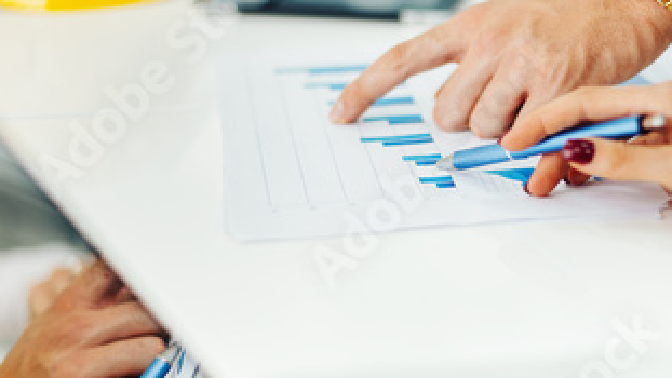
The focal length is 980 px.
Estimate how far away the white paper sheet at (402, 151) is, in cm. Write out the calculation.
Edges: (225, 209), (667, 195)
Actual span ≈ 31.9 cm
Span in the image = √((667 - 225)² + (209 - 195)²) = 442 px
Depth = focal length · actual span / span in the image = 980 · 31.9 / 442 = 70.7 cm
